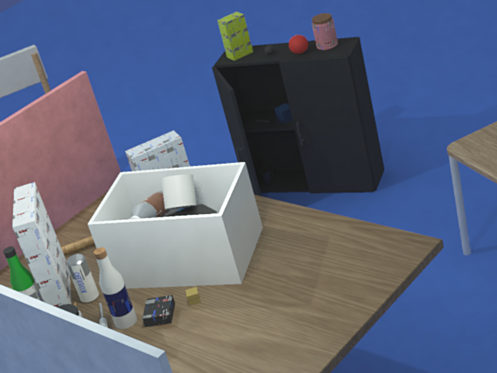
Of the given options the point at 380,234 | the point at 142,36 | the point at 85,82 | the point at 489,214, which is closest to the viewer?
the point at 380,234

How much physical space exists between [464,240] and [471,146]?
399 mm

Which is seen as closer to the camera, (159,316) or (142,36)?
(159,316)

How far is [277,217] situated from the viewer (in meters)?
2.839

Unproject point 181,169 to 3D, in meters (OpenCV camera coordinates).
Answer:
(-0.189, -0.049, 2.754)

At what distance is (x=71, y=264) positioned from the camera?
262.6 cm

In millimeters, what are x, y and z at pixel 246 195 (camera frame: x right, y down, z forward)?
(-5, 25, 2693)

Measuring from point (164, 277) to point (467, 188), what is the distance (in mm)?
1785

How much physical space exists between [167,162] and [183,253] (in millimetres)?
425

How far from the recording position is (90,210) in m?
3.127

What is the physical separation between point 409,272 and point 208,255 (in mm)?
523

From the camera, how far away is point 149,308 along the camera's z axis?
8.364 feet

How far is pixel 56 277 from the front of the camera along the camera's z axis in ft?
8.577

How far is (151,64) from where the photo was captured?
5967 millimetres

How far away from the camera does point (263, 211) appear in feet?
9.454

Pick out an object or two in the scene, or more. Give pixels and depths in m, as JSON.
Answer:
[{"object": "box", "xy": [158, 311], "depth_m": 2.531}]

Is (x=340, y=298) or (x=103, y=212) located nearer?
(x=340, y=298)

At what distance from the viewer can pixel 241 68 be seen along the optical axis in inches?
166.99
